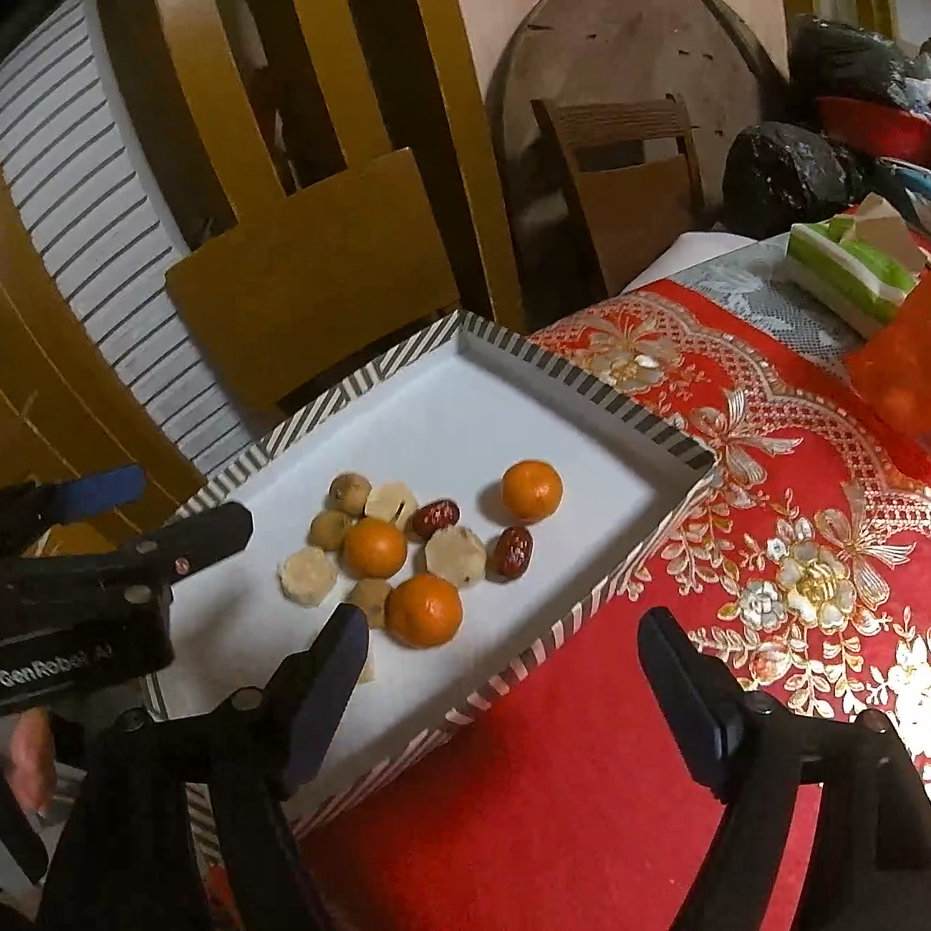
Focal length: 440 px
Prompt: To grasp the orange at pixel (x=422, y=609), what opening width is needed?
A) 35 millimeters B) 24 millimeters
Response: A) 35 millimeters

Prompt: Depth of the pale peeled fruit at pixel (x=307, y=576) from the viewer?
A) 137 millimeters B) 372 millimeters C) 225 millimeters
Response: C) 225 millimeters

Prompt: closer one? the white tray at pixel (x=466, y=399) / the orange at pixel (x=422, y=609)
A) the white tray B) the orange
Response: B) the orange

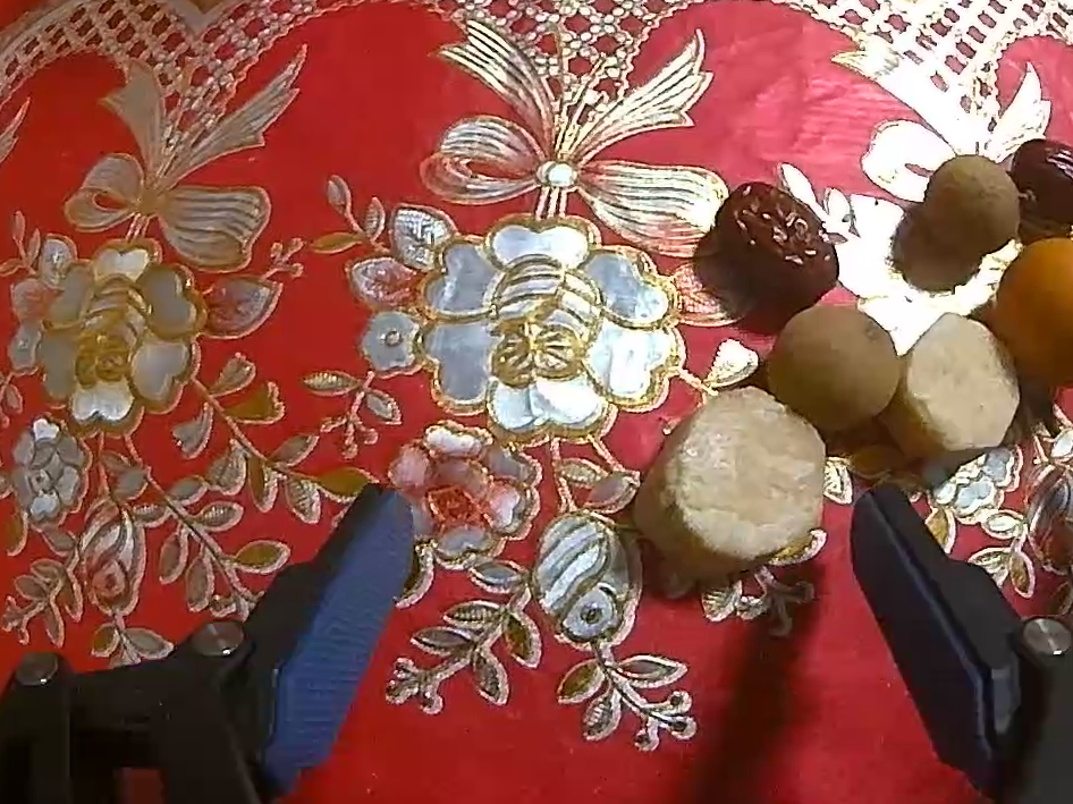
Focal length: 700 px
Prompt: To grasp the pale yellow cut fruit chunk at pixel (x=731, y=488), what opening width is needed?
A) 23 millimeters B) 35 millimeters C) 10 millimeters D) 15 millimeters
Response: B) 35 millimeters

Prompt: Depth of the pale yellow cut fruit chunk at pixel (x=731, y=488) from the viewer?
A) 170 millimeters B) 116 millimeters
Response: B) 116 millimeters

